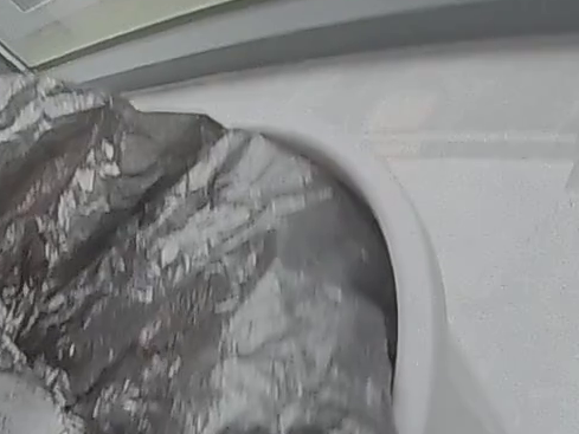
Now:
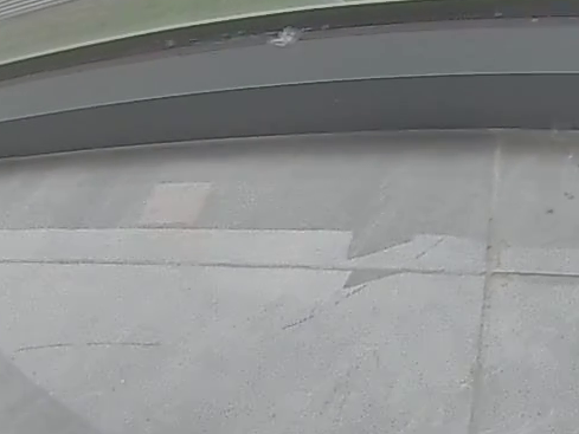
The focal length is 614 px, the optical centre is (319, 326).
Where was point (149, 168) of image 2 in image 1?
[388, 70]
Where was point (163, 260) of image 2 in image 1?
[403, 140]
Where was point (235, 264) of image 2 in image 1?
[460, 141]
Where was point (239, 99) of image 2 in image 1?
[462, 11]
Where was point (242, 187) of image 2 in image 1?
[465, 82]
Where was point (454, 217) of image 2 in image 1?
out of view
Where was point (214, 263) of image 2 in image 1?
[444, 140]
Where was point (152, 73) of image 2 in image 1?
out of view
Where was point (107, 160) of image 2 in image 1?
[351, 65]
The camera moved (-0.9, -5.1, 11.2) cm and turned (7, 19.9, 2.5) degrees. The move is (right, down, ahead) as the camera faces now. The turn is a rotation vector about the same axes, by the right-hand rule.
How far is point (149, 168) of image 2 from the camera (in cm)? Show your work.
Same point in image 1: (388, 70)
Lens distortion: too large to triangulate
Estimated depth ≈ 47.8 cm
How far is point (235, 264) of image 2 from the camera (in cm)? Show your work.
Same point in image 1: (460, 141)
Lens distortion: too large to triangulate
Estimated depth ≈ 39.8 cm
